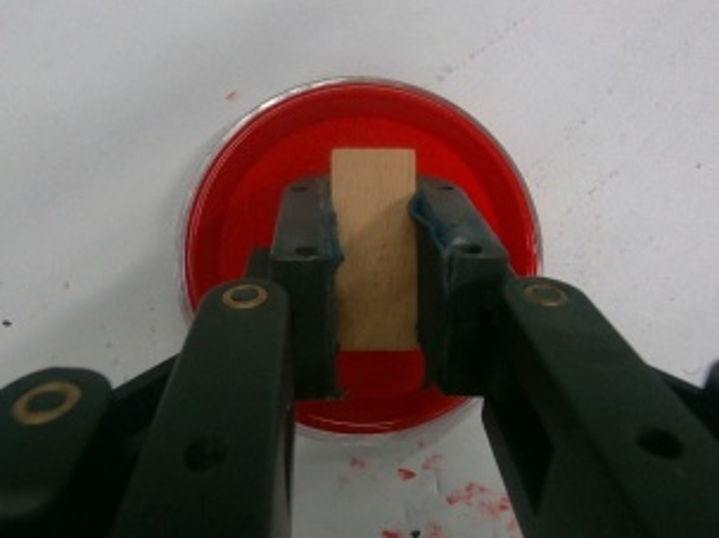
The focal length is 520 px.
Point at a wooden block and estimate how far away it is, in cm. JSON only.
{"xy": [371, 171], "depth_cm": 9.9}
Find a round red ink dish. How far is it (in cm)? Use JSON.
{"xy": [347, 112], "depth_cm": 11.5}
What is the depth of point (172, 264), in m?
0.123
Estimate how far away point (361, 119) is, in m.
0.116
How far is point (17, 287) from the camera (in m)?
0.120
